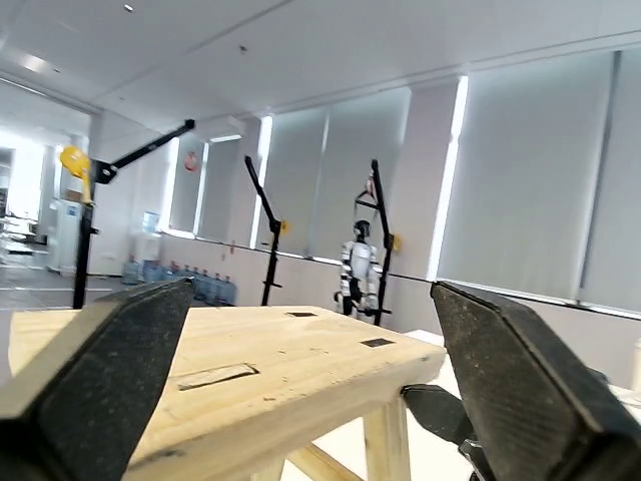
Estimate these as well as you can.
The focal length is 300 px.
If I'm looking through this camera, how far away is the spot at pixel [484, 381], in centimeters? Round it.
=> 7
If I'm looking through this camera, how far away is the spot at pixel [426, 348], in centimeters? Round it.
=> 25
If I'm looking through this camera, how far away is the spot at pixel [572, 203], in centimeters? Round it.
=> 193
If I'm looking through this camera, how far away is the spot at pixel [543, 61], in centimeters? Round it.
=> 206
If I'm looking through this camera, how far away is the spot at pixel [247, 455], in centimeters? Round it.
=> 12
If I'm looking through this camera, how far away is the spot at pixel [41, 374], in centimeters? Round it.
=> 5
